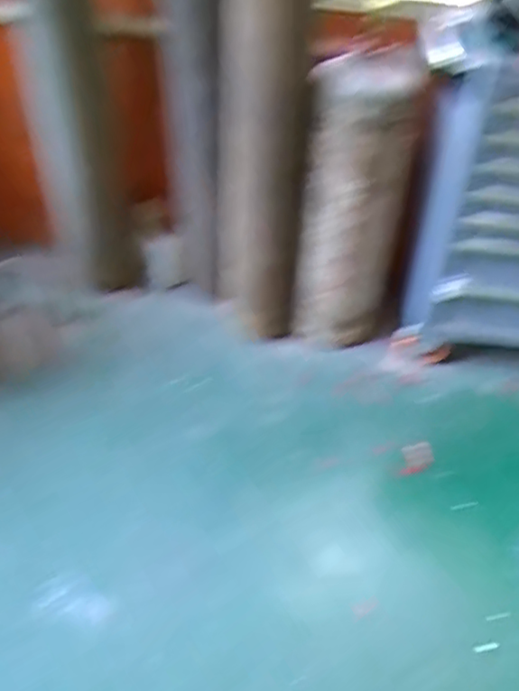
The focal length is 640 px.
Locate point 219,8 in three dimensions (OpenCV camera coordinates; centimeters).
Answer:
(-9.8, -83.5, 155.8)

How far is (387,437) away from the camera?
5.987 ft

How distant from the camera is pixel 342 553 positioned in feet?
5.255

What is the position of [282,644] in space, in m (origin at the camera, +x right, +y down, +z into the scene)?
(0.054, 0.660, 1.425)

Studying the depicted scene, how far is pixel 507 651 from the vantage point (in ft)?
4.624

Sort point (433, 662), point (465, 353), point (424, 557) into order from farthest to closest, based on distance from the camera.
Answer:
point (465, 353)
point (424, 557)
point (433, 662)

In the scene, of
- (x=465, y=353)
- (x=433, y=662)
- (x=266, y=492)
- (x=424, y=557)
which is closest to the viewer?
(x=433, y=662)

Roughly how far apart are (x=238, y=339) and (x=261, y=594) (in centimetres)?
79.7

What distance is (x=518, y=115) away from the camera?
1396 millimetres

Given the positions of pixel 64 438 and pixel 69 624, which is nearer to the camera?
pixel 69 624

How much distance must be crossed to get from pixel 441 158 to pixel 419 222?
0.253 meters

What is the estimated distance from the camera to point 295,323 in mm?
2040

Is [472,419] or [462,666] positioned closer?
[462,666]

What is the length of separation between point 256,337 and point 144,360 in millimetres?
359

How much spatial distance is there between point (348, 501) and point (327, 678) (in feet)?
1.554

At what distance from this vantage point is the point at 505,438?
1.807 m

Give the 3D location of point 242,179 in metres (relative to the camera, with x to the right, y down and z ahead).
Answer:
(-0.053, -0.524, 1.988)

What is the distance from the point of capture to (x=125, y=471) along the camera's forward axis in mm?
1823

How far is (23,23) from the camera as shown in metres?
1.569

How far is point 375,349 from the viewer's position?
200.0 centimetres

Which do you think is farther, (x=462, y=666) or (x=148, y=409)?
(x=148, y=409)

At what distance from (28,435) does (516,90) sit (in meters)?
1.554

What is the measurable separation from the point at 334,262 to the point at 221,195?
452 millimetres
